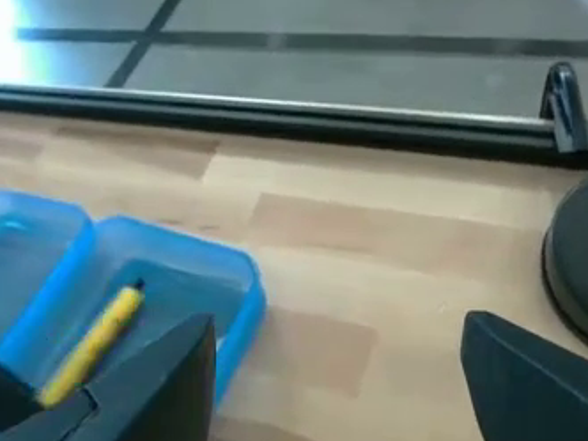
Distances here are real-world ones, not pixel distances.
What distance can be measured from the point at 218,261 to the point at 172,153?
0.142m

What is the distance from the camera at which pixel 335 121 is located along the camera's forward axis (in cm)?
43.8

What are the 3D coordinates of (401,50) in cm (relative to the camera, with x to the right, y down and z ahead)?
(35.1, -55.5, 191.2)

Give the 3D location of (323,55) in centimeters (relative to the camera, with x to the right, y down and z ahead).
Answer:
(9.9, -55.4, 197.6)

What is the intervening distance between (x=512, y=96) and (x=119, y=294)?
5.113ft

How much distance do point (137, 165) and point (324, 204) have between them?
172 mm

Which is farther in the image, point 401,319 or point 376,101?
point 376,101

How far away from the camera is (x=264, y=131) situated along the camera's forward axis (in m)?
0.463

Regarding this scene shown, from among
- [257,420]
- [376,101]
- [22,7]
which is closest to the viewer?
[257,420]

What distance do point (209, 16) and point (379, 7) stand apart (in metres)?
0.650

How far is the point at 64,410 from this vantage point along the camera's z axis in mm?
67

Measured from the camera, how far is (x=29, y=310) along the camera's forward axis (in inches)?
14.94

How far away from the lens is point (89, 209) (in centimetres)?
46.6

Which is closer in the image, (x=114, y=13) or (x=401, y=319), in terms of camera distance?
(x=401, y=319)

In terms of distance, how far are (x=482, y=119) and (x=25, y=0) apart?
2.757 meters

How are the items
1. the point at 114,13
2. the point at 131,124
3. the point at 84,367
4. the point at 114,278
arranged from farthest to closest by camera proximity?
the point at 114,13 > the point at 131,124 > the point at 114,278 > the point at 84,367

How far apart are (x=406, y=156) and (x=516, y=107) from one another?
1.393m

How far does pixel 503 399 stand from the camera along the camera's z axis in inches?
3.56

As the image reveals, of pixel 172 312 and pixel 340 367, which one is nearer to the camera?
pixel 340 367

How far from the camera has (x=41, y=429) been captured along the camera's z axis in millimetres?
63

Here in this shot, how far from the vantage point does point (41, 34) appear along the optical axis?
2.429 metres

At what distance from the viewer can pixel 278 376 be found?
343mm

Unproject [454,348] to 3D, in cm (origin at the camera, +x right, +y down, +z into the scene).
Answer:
(9.2, 7.4, 32.9)
